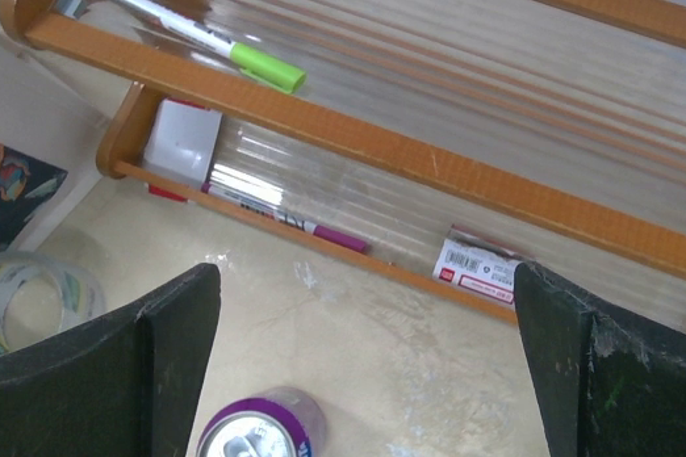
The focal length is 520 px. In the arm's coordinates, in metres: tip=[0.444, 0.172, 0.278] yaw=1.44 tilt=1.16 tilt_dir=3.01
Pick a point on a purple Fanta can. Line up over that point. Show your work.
Purple Fanta can: at (256, 453)
Going straight down, the gripper lands at: (377, 326)
Gap right in the picture ≈ -0.065 m
Gap up in the picture ≈ -0.074 m
Picture right, in the arm's axes = (cos(yaw), sin(yaw)) = (cos(1.44), sin(1.44)) = (0.130, 0.991)
Picture up, in the arm's axes = (-sin(yaw), cos(yaw)) = (-0.991, 0.130)
Move = gap right * picture right + gap up * picture up = -0.065 * (0.130, 0.991) + (-0.074) * (-0.991, 0.130) = (0.065, -0.074) m
New position = tip + move = (0.444, 0.172) + (0.065, -0.074) = (0.509, 0.098) m
Length of the move = sqrt(0.065^2 + (-0.074)^2) = 0.098 m
Lined up before moving (within 0.02 m)? 0.098 >= 0.02, so no
